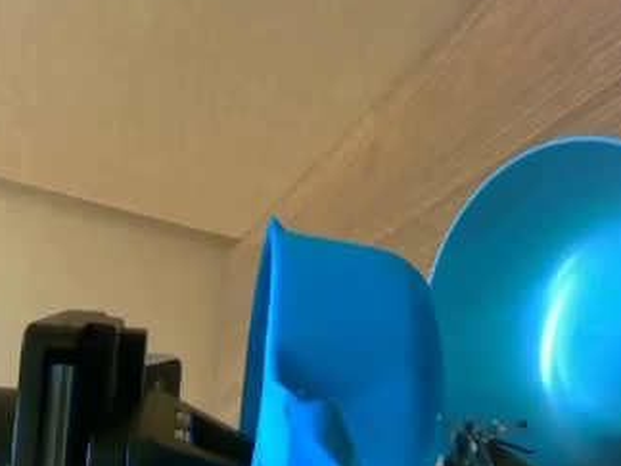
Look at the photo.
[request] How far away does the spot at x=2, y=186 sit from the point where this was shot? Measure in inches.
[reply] approximately 37.3 in
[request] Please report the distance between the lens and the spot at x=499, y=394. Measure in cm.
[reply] approximately 34.3 cm
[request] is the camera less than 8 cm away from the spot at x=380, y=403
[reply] no
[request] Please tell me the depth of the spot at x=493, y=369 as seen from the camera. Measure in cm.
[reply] approximately 34.9 cm
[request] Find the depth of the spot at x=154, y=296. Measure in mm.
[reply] approximately 1021 mm
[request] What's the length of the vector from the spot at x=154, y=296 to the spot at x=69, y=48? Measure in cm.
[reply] approximately 49.8 cm
